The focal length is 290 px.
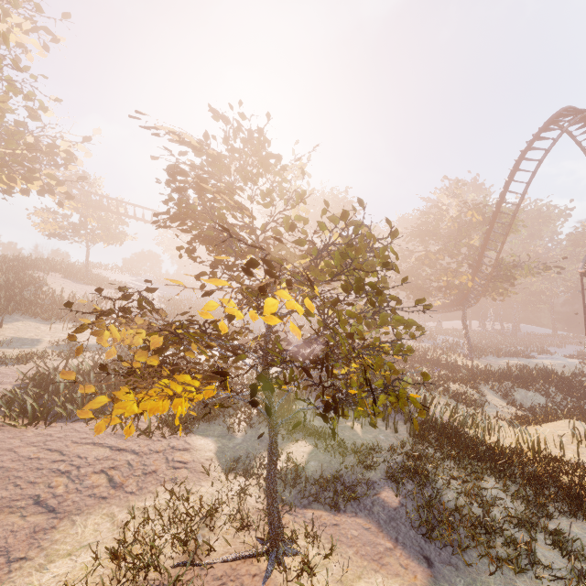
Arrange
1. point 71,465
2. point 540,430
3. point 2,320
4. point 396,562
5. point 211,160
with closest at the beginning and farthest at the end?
1. point 211,160
2. point 396,562
3. point 71,465
4. point 540,430
5. point 2,320

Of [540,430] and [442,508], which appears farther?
[540,430]

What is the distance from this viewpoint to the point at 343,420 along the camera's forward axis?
11.8m

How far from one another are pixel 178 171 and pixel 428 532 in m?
8.25

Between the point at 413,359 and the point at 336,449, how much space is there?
75.7 feet

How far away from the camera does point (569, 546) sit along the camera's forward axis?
6.12m

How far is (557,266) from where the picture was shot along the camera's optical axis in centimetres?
3116

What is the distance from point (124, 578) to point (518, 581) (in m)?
6.64

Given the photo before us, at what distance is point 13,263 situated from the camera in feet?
104

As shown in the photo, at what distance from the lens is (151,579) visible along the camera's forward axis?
483 cm

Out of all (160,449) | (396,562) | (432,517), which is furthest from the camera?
(160,449)

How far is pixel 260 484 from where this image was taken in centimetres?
743

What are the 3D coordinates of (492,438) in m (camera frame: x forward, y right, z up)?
(13.90, 9.45, -6.88)

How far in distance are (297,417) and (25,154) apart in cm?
1997

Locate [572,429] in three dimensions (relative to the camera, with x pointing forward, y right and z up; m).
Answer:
(12.32, 11.76, -5.76)

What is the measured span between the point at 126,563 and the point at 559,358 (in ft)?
180

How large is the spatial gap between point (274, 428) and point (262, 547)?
2163mm

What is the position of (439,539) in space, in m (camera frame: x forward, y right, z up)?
(5.72, 2.87, -4.82)

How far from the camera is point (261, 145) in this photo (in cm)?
442

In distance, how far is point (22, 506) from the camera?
5.73 meters

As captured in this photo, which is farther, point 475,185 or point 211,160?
point 475,185

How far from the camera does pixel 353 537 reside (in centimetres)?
589

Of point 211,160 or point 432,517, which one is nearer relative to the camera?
point 211,160
